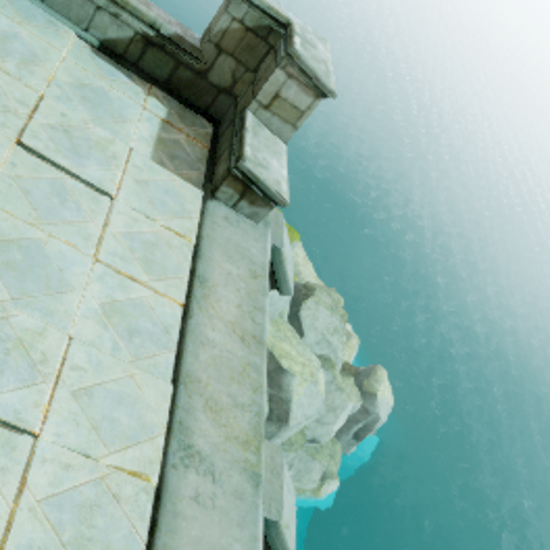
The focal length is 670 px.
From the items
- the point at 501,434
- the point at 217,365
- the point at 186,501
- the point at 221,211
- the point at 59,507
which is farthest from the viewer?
the point at 501,434

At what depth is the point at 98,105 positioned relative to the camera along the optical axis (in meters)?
6.71

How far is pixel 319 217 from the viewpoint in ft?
238

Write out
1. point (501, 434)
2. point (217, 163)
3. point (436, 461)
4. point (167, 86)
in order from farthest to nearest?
point (501, 434), point (436, 461), point (167, 86), point (217, 163)

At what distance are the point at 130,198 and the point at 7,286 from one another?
5.82 ft

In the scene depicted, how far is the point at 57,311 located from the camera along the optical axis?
4613 mm

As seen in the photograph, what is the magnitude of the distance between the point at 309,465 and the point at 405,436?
20.1 meters

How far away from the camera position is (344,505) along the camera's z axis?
44815mm

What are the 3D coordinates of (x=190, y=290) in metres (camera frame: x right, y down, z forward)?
(-0.73, 0.15, 5.64)

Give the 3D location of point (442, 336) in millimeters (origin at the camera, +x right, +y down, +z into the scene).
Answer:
(18624, 7269, 76371)

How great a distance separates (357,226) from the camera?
2925 inches

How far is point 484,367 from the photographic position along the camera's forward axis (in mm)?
77276

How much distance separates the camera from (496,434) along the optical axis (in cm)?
6882

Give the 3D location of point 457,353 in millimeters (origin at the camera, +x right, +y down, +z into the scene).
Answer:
(20249, 9127, 76209)

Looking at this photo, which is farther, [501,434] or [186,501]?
[501,434]

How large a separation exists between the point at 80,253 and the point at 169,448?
5.76 feet

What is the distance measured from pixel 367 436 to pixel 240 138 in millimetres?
35522

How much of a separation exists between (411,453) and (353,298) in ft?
59.9

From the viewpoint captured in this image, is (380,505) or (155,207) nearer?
(155,207)

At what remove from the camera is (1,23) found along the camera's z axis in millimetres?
6522

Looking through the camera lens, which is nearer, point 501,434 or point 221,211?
point 221,211

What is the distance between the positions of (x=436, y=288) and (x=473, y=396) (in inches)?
605

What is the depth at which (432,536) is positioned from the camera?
4860cm
